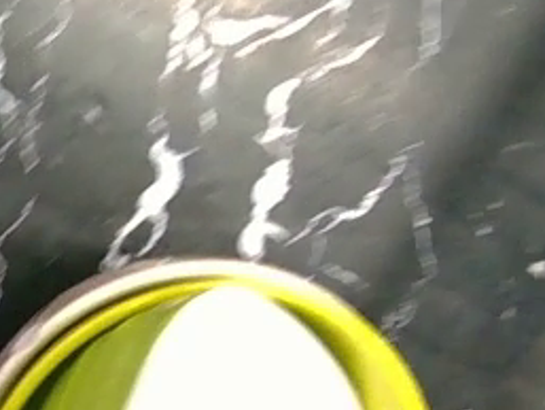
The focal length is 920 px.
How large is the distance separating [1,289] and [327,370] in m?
0.103

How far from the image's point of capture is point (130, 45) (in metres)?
0.264

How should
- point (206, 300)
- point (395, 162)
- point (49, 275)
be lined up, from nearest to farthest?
point (206, 300) → point (49, 275) → point (395, 162)

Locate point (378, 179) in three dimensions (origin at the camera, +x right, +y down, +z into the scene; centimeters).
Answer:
(3.1, -0.7, 29.8)

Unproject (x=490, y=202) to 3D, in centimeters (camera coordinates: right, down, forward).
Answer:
(6.6, 0.1, 31.3)

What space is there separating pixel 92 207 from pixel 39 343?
74mm

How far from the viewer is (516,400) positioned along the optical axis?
312 mm

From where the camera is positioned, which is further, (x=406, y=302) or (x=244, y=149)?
(x=406, y=302)

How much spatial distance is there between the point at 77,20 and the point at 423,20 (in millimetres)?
103

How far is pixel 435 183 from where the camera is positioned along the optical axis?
12.02 inches

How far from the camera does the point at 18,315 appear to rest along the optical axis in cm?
26.3

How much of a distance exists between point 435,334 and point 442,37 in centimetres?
9.2

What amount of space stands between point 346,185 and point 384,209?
0.015 m

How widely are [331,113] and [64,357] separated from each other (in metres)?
0.125

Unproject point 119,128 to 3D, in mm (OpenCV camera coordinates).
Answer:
(-44, -22, 267)

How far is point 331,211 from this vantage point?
11.59 inches

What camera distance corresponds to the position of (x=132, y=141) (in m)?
0.268

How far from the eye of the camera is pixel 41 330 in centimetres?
20.0

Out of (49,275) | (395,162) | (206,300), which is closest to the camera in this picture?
(206,300)

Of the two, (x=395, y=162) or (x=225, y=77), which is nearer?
(x=225, y=77)

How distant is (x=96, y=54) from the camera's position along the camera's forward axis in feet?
0.857

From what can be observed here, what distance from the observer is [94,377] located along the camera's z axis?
7.58 inches

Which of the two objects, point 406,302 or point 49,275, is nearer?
point 49,275
